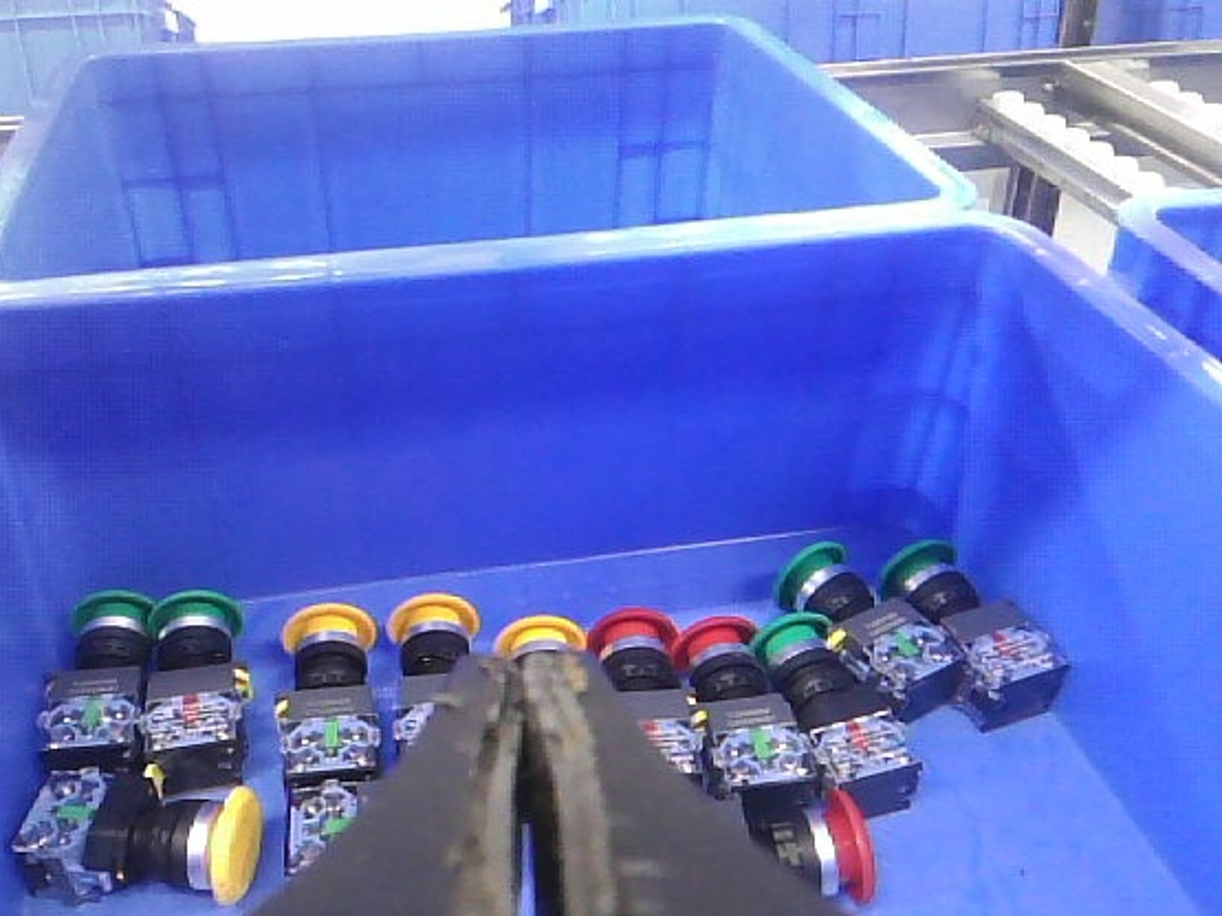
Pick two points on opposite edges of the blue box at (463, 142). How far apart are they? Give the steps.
Physical span ≈ 41.5 cm
Edge pixels: (0, 173), (881, 115)
Span in pixels = √((881 - 0)² + (173 - 115)²) = 883 px
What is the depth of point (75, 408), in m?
0.41
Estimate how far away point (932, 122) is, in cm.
119.6
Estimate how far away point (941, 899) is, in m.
0.38
